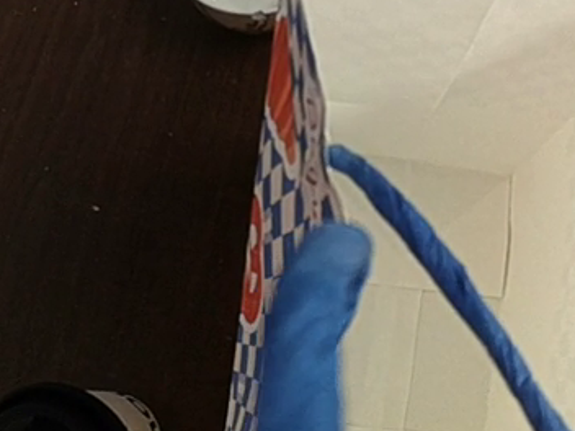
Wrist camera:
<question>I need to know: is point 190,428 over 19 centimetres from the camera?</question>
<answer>yes</answer>
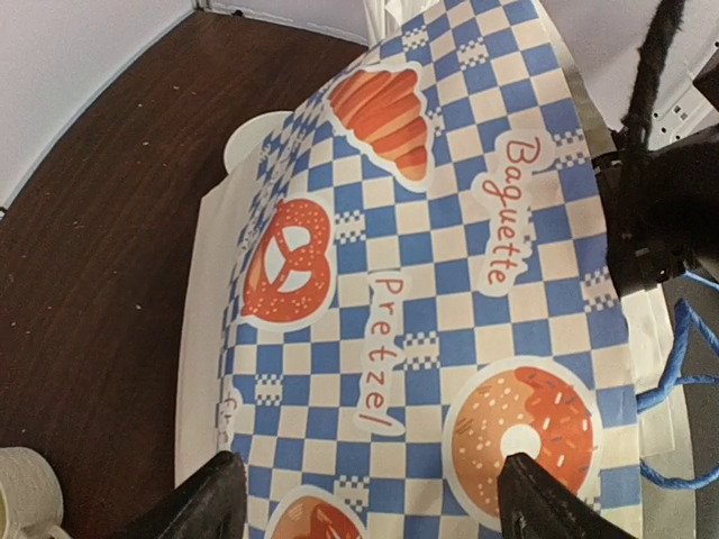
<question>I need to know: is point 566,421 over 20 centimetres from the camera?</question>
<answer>no</answer>
